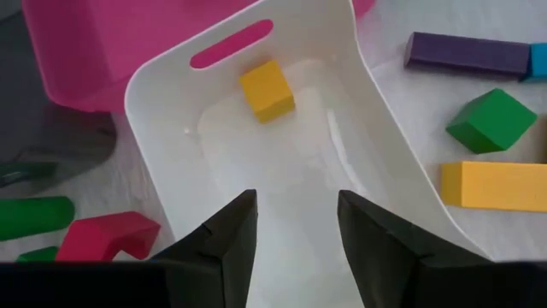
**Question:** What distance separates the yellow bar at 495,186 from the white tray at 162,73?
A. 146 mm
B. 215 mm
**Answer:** B. 215 mm

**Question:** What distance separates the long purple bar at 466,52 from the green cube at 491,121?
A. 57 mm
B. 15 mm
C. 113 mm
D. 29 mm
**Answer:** A. 57 mm

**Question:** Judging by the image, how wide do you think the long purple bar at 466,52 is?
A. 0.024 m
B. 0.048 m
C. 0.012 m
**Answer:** A. 0.024 m

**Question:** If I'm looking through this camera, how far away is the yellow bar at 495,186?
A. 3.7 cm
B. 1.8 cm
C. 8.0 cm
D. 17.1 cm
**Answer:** D. 17.1 cm

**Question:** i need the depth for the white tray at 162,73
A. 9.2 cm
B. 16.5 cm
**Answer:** B. 16.5 cm

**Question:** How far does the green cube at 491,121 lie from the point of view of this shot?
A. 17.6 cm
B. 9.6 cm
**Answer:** A. 17.6 cm

